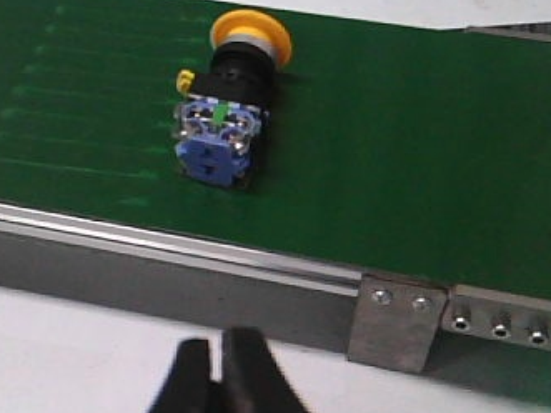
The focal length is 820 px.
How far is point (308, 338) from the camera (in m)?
0.367
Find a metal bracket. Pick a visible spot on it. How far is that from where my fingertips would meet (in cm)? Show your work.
Where the fingertips would meet: at (233, 398), depth ≈ 11.7 cm
Metal bracket: at (397, 310), depth ≈ 32.5 cm
Forward = object depth - fingertip depth = 32.5 - 11.7 = 20.8 cm
Right of the fingertips ≈ 7.0 cm
Down from the fingertips ≈ 2.2 cm
Total distance = √(forward² + right² + down²) = √(20.8² + 7.0² + 2.2²) = 22.1 cm
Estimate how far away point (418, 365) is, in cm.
35.6
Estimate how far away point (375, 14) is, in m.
0.515
